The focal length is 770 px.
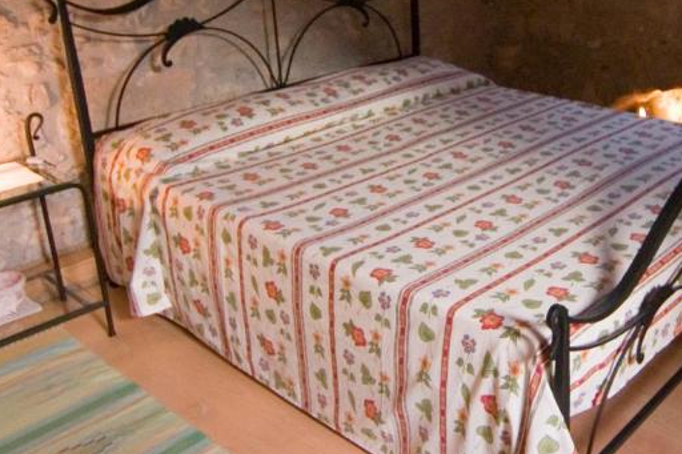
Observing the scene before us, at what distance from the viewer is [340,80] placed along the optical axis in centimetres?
365

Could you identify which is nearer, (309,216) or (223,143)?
(309,216)

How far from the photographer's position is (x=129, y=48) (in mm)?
3436

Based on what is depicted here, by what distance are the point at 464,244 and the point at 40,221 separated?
6.39 ft

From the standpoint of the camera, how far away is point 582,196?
8.47ft

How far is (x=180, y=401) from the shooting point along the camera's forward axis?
2847 millimetres

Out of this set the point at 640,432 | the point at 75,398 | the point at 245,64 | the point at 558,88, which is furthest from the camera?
the point at 558,88

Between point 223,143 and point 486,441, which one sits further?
point 223,143

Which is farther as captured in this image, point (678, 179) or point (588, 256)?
point (678, 179)

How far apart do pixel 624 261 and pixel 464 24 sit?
297cm

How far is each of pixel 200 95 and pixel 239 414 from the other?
1595 mm

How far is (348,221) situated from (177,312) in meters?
0.91

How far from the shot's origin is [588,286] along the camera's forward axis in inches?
79.9

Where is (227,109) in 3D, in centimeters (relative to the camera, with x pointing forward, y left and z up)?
(334, 46, 50)

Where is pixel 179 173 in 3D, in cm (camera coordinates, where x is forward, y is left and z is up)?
(301, 58, 21)

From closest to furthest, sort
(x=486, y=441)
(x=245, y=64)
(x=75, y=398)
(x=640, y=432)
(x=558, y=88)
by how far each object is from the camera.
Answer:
(x=486, y=441)
(x=640, y=432)
(x=75, y=398)
(x=245, y=64)
(x=558, y=88)

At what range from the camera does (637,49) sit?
175 inches

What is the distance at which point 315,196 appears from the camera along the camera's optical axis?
2771 mm

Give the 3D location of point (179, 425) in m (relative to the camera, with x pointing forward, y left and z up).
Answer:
(2.72, 0.50, -0.63)

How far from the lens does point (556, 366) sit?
1.79 m

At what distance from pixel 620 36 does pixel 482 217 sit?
2607 mm

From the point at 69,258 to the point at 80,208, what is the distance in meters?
0.22

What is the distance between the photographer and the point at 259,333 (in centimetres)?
268
